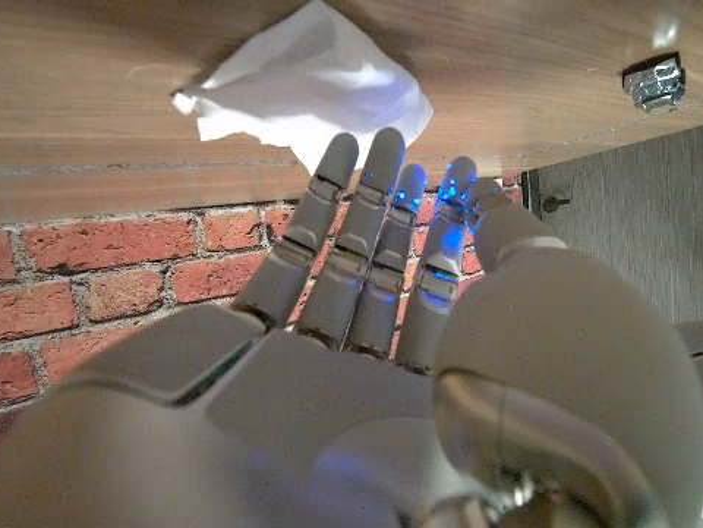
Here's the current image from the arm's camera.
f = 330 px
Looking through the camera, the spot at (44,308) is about 47.5 cm away.
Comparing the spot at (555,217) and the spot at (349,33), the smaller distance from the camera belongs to the spot at (349,33).
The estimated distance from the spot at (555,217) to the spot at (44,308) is 213.6 cm.
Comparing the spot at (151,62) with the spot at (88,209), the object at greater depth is the spot at (88,209).
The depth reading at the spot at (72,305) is 48.6 cm.
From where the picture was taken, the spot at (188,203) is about 49.5 cm away.
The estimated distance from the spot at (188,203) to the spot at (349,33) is 43.3 cm.
